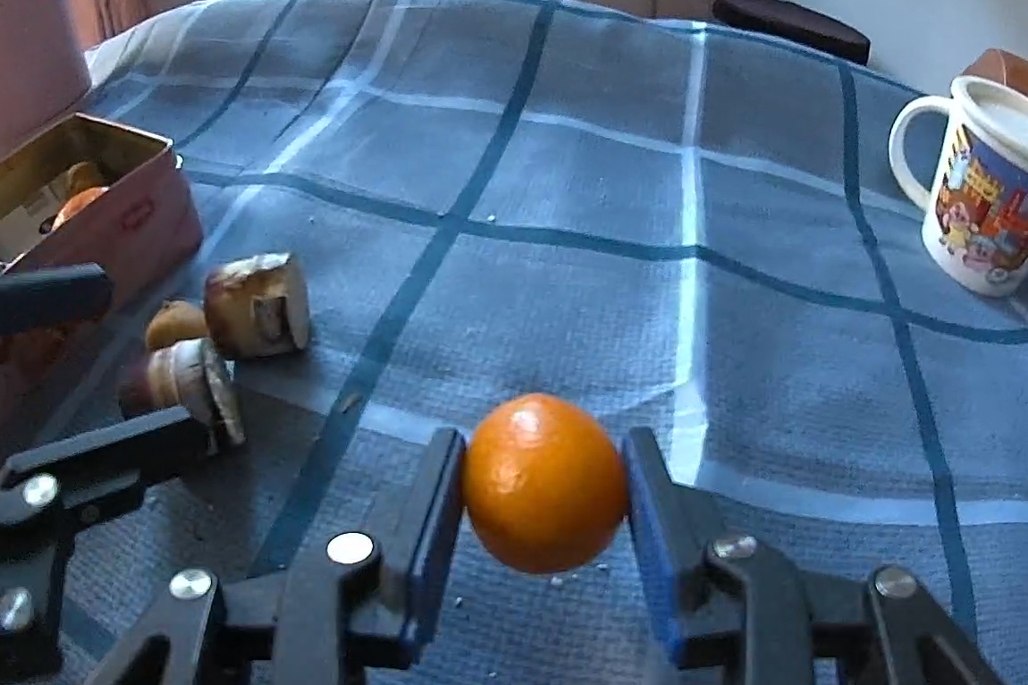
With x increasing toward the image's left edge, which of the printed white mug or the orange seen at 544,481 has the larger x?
the orange
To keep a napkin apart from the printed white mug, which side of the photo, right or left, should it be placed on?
left
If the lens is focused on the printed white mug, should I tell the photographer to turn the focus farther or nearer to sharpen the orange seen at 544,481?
nearer
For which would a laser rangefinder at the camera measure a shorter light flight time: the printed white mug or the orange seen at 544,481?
the orange
